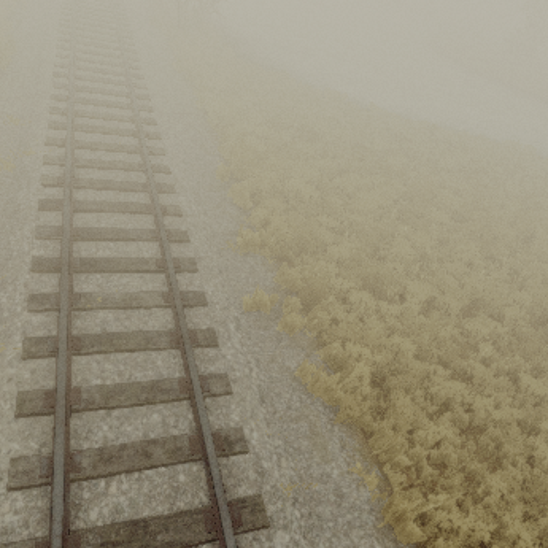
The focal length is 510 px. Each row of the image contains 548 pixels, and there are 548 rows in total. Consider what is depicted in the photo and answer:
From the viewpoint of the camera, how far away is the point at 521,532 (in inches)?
223

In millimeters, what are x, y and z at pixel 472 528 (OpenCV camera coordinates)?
(2480, 3183, 5743)

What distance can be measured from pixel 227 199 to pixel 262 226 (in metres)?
1.29

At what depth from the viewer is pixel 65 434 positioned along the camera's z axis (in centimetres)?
605

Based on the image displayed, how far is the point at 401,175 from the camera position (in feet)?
53.2

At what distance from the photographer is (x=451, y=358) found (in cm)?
880

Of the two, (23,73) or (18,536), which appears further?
(23,73)

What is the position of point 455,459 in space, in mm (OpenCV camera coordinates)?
(2709, 2780, 7021)

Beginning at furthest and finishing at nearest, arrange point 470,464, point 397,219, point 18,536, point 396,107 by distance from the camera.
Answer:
point 396,107 > point 397,219 > point 470,464 > point 18,536

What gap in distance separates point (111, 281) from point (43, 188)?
11.0 ft

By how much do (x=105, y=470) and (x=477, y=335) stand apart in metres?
7.43

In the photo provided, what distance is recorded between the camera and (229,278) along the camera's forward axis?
9.59 m

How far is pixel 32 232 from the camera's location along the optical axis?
378 inches

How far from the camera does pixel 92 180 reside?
37.6ft

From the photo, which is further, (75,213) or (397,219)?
(397,219)

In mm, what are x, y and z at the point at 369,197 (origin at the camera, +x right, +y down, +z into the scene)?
(2679, -2043, 14032)

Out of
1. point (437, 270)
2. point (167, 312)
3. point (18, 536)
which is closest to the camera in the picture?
point (18, 536)

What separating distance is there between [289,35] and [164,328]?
3116 centimetres

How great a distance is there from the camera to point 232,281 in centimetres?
953

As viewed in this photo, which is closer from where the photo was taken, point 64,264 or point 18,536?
point 18,536

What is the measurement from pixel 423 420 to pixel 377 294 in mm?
3683

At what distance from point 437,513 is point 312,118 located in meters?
15.8

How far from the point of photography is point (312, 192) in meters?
13.3
